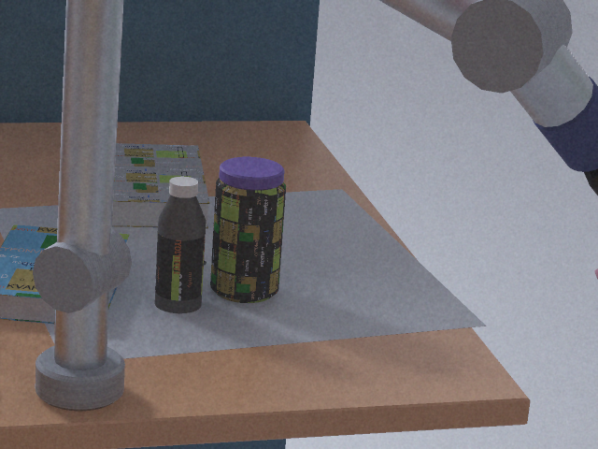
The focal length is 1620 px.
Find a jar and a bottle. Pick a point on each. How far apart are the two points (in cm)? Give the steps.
Jar: at (248, 229), depth: about 171.8 cm
Bottle: at (180, 249), depth: about 169.1 cm
Difference across the image: about 7.2 cm
Depth difference = 171.8 - 169.1 = 2.7 cm
Total distance = sqrt(difference across the image^2 + depth difference^2) = sqrt(7.2^2 + 2.7^2) = 7.7 cm
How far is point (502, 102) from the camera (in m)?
5.223
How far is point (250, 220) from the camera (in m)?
1.714
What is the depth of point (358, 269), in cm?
186.6
